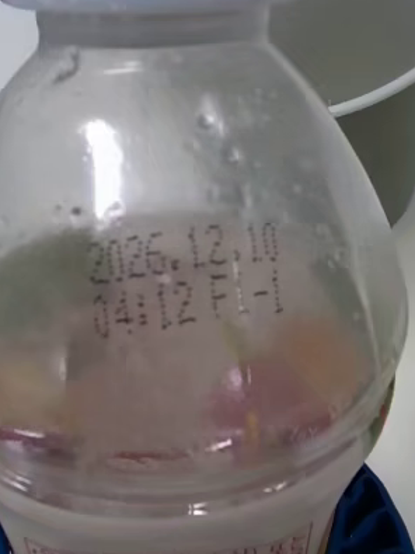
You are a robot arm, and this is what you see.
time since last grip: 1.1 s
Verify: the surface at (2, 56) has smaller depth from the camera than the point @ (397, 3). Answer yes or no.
no
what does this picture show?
it's a close-up of the upper part of a clear plastic bottle with dotted dark text printed on it, and a rounded grayish object behind it.
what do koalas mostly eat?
koalas mostly eat eucalyptus leaves.
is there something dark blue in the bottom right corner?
yes, there's something dark blue in the bottom right corner.
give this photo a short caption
clear bottle with a printed date code
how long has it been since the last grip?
1.1 s
